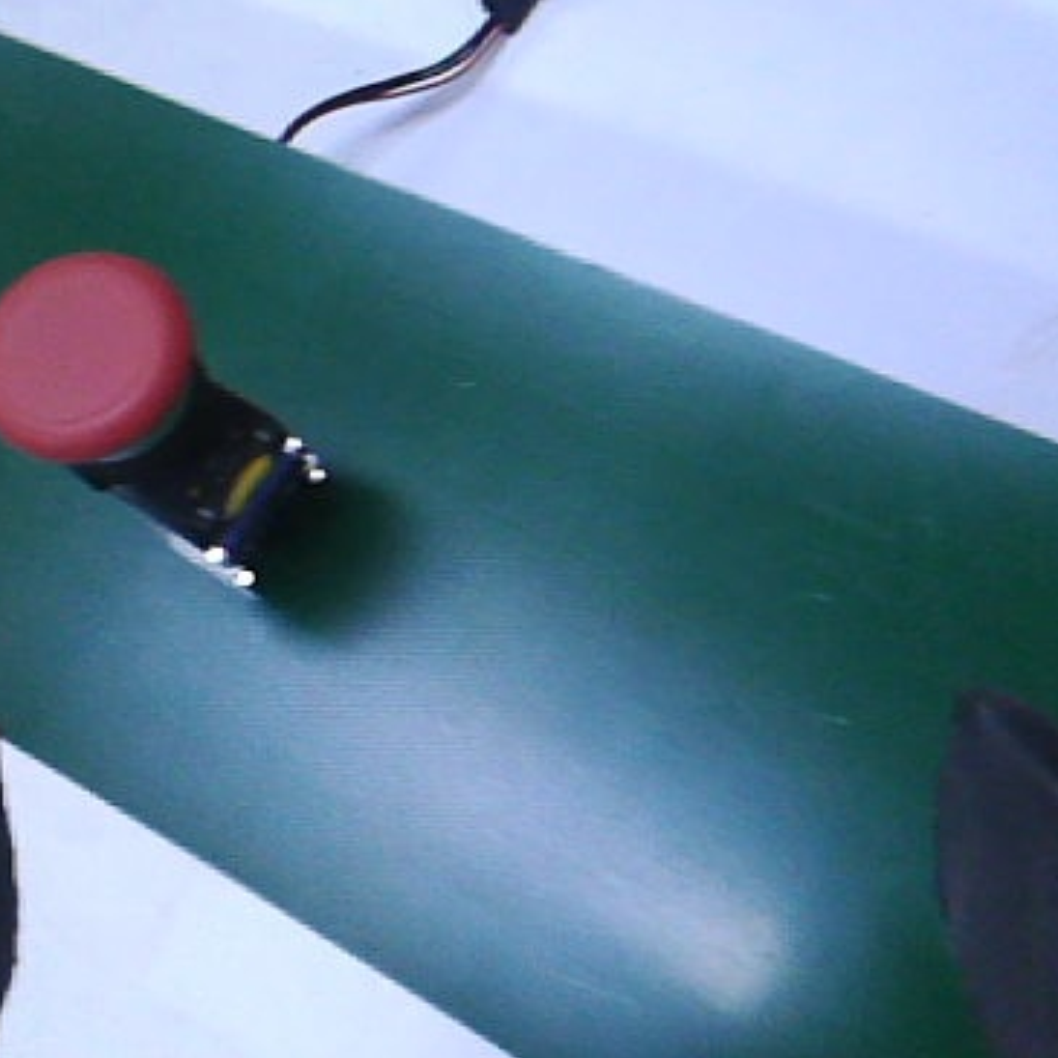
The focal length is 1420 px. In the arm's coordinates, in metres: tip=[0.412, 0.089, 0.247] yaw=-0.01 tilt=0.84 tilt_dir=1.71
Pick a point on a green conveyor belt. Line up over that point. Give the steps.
Green conveyor belt: pixel (575, 726)
Where the gripper would land: (649, 997)
Offset right in the picture ≈ -0.010 m
Offset up in the picture ≈ 0.048 m
Picture right, in the arm's axes = (cos(yaw), sin(yaw)) = (cos(-0.01), sin(-0.01)) = (1.000, -0.010)
Picture up, in the arm's axes = (-sin(yaw), cos(yaw)) = (0.010, 1.000)
Move = offset right · picture right + offset up · picture up = -0.010 · (1.000, -0.010) + 0.048 · (0.010, 1.000) = (-0.010, 0.048) m
Goal = tip + move = (0.412, 0.089) + (-0.010, 0.048) = (0.402, 0.137) m
Distance to move = √((-0.010)² + 0.048²) = 0.049 m
Lined up to begin with (within 0.02 m)? 0.049 ≥ 0.02, so no
